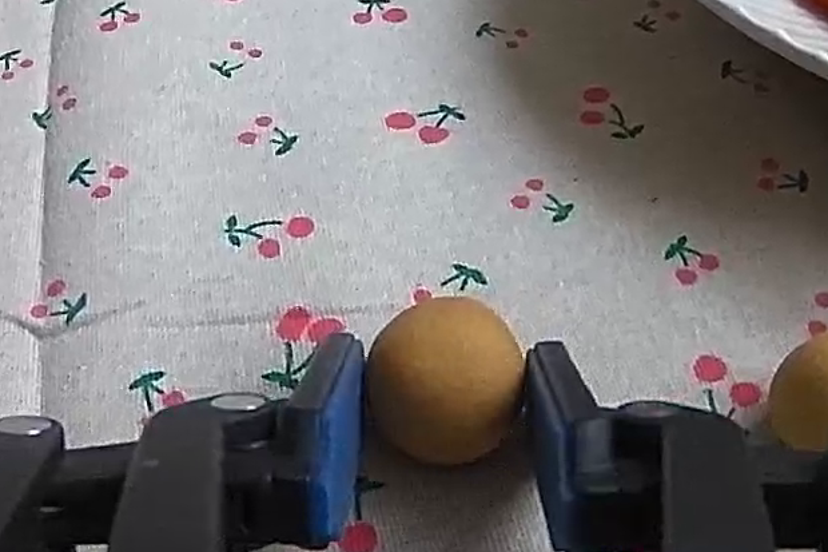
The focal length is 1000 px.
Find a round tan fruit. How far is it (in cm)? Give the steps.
Location: (448, 380)
Edge pixels: (446, 296), (446, 468)
Size in pixels = 468 - 296 = 172 px
True size ≈ 2.6 cm
Distance = focal length × true size / size in pixels = 1000 × 2.6 / 172 = 15.1 cm
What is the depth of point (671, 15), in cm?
25.7
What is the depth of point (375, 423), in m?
0.15
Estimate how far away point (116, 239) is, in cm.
19.1
